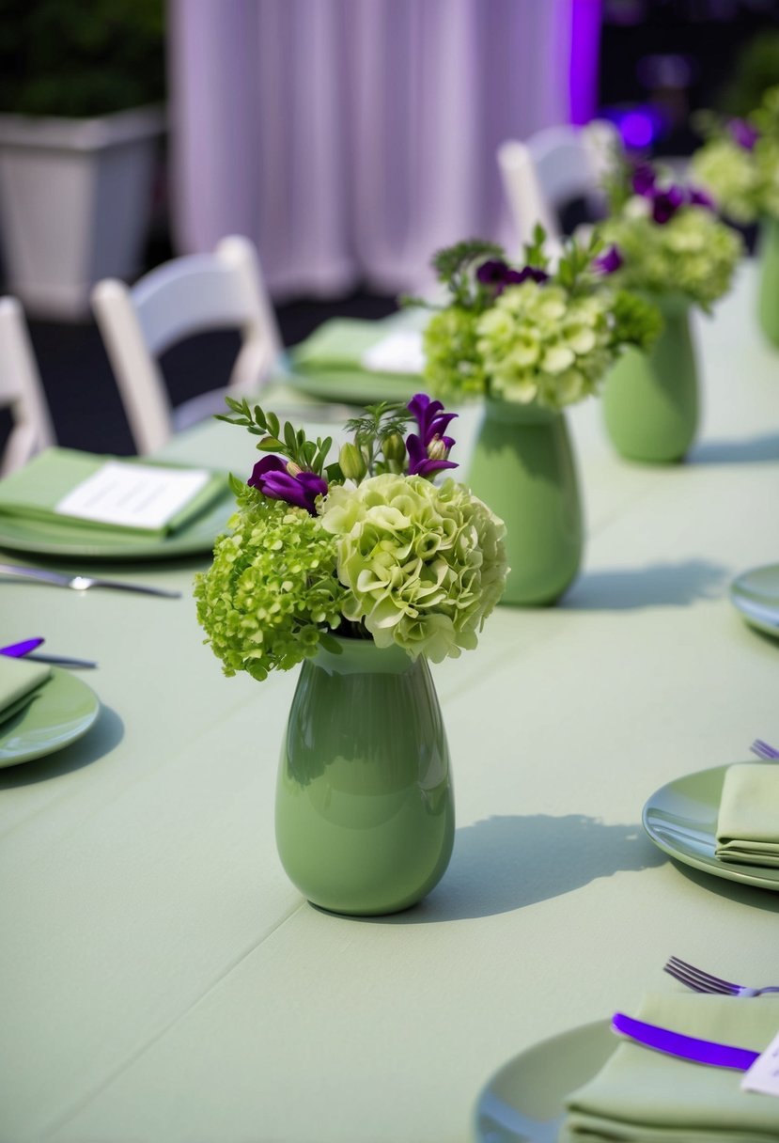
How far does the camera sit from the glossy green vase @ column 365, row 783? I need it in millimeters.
1375
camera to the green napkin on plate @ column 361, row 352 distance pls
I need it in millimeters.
2420
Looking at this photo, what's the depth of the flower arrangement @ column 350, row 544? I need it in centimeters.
131.1
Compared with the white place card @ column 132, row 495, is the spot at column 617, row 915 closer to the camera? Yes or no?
yes
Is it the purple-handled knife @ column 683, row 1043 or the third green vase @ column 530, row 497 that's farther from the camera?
third green vase
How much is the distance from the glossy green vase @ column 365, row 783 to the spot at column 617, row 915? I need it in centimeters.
18.4
